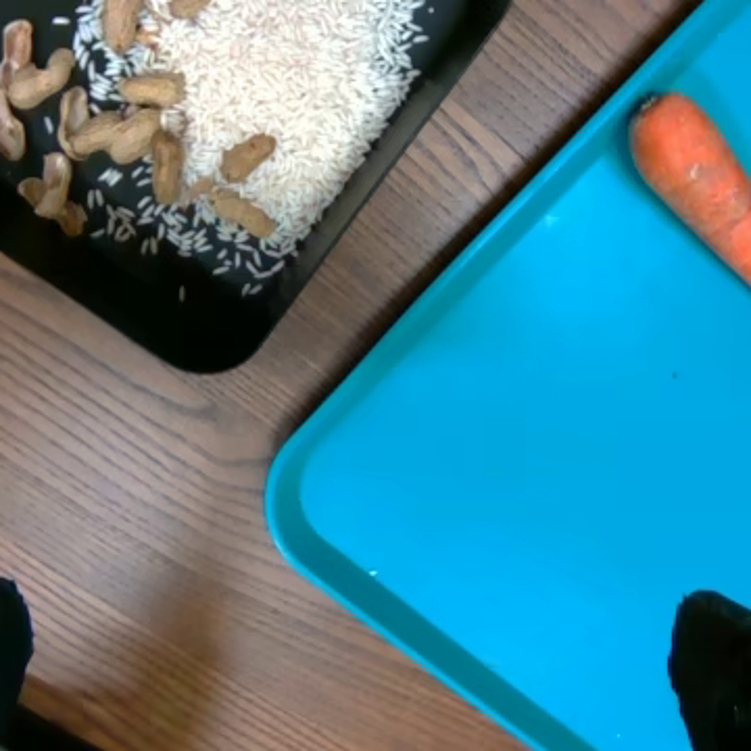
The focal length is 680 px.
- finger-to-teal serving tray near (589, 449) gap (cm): 23.6
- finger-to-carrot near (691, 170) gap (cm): 21.9
